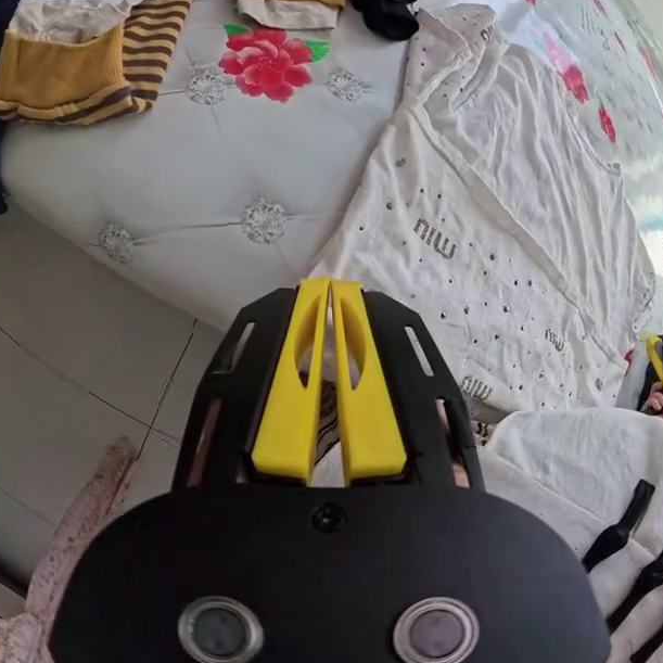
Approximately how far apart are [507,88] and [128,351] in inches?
51.42

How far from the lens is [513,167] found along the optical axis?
300 millimetres

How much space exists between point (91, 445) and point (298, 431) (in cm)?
142.9

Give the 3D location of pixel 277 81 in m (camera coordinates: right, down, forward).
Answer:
(-0.050, -0.220, 0.210)

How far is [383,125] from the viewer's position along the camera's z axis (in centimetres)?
24.7

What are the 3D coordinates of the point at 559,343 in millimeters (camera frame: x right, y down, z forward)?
(325, 29, 367)

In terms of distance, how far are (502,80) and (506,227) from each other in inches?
8.21

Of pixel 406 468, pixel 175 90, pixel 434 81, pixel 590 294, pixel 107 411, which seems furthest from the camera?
pixel 107 411

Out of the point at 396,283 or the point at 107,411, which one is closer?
the point at 396,283

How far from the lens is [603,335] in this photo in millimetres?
419

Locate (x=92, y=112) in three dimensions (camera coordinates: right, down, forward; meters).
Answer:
(-0.195, -0.165, 0.155)

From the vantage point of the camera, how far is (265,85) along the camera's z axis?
0.682ft

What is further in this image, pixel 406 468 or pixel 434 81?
pixel 434 81

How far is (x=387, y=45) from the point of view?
0.231m

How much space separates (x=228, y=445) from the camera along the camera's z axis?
0.222 feet

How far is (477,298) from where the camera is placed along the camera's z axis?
303 mm

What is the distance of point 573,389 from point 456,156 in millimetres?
407

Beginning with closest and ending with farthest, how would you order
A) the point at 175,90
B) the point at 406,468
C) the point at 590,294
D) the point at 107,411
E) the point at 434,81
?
the point at 406,468
the point at 175,90
the point at 434,81
the point at 590,294
the point at 107,411

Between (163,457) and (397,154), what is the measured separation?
1.344m

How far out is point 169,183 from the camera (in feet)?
0.669

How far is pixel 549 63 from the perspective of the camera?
311 millimetres

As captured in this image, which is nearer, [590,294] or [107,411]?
[590,294]

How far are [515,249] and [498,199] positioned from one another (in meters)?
0.065
